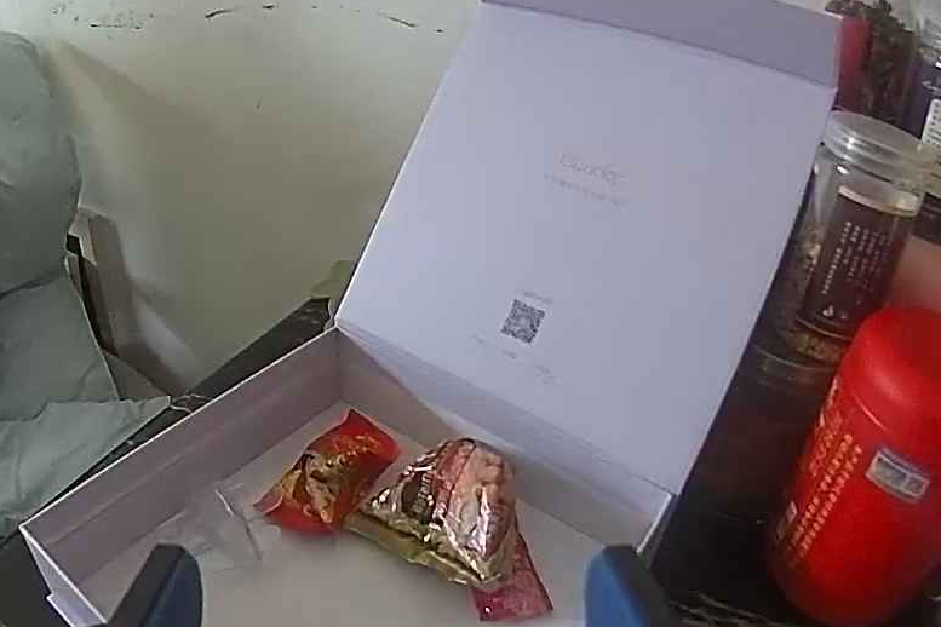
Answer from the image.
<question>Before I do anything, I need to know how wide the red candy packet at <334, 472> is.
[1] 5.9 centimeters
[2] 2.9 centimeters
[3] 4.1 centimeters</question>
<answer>[3] 4.1 centimeters</answer>
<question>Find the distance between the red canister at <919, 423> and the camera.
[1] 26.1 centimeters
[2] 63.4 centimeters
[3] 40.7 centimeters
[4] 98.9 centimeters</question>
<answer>[1] 26.1 centimeters</answer>
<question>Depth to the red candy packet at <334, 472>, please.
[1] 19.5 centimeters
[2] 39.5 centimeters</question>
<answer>[2] 39.5 centimeters</answer>
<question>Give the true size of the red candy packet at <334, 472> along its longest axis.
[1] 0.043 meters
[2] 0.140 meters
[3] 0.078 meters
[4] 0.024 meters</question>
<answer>[3] 0.078 meters</answer>
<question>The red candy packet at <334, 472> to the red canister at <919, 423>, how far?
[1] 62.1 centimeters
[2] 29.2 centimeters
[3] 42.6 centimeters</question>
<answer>[2] 29.2 centimeters</answer>
